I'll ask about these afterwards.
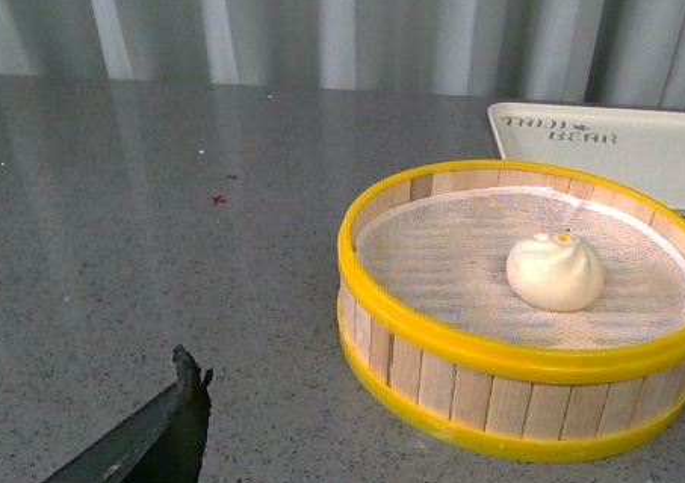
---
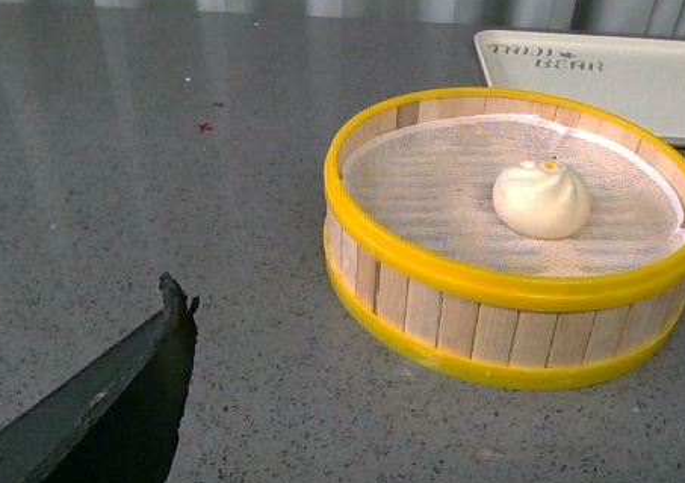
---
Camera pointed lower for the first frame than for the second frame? No
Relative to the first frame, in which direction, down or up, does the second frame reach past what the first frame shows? Down
